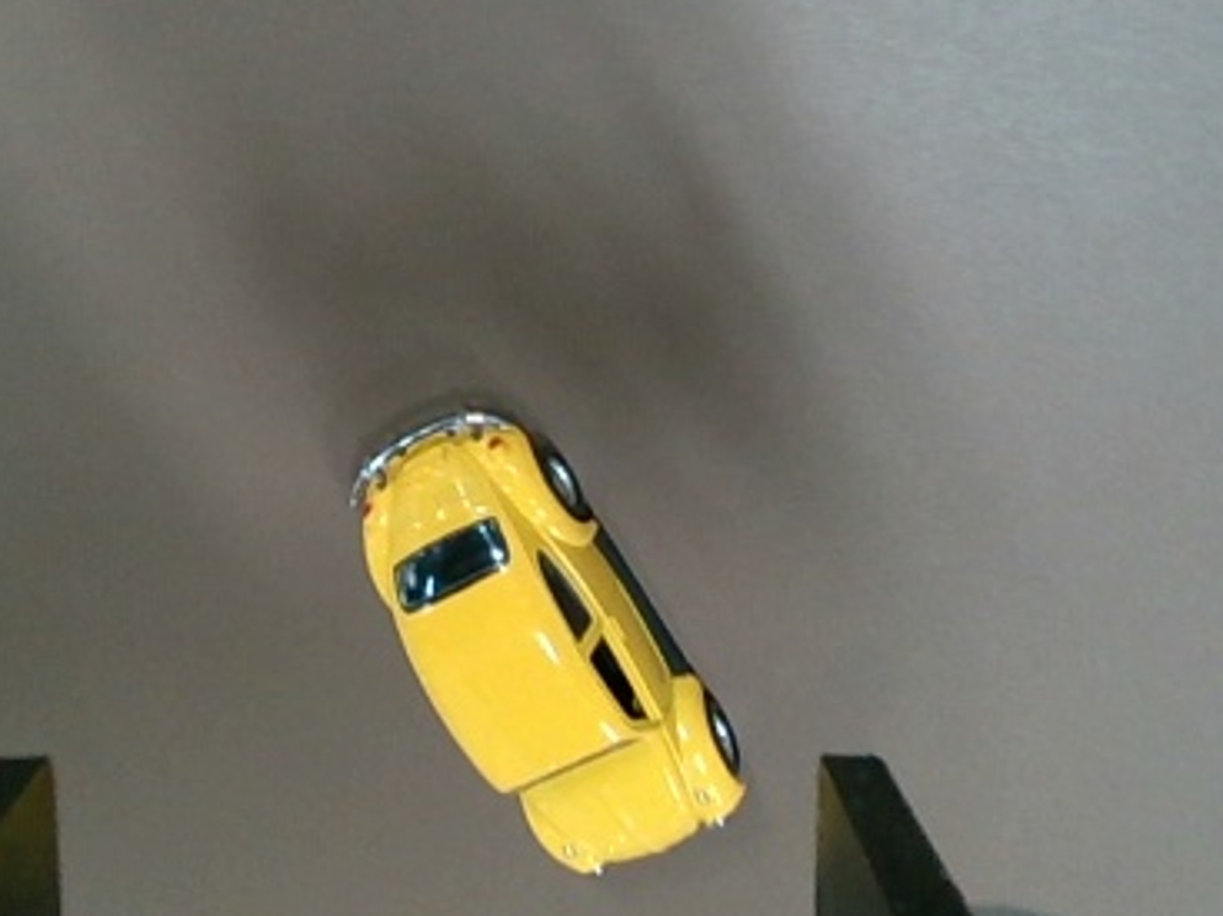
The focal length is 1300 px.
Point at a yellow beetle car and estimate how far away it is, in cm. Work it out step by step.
Pixel: (548, 657)
Endpoints: (406, 435), (666, 846)
Size in pixels = √((666 - 406)² + (846 - 435)²) = 486 px
Actual size ≈ 10.4 cm
Distance = focal length · actual size / size in pixels = 1300 · 10.4 / 486 = 27.8 cm
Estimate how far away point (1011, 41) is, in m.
0.25
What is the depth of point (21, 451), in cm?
30.3
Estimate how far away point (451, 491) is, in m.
0.26
